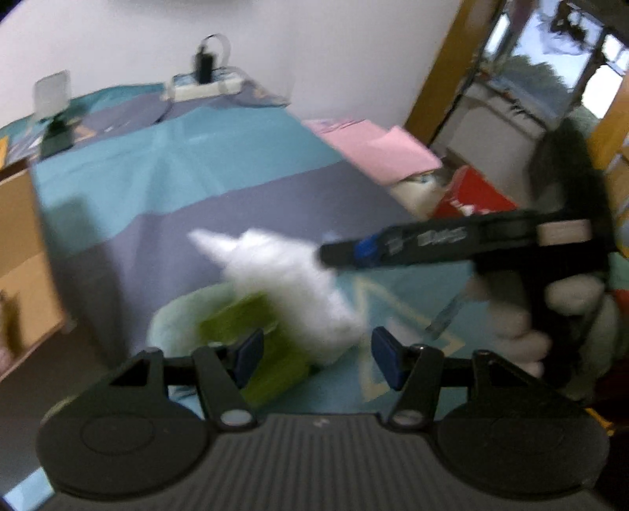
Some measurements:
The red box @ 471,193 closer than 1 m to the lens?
Yes.

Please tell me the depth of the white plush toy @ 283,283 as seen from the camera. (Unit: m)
0.199 m.

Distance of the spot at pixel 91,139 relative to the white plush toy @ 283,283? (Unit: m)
0.448 m.

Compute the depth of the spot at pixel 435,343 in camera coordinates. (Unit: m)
0.285 m.

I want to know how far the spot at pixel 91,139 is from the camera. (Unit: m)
0.342 m.

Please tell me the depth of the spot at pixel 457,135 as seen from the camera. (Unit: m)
2.205 m.

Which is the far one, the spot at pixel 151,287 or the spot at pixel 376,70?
The spot at pixel 376,70.

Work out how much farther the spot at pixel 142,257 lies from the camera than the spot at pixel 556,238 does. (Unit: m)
0.128 m.

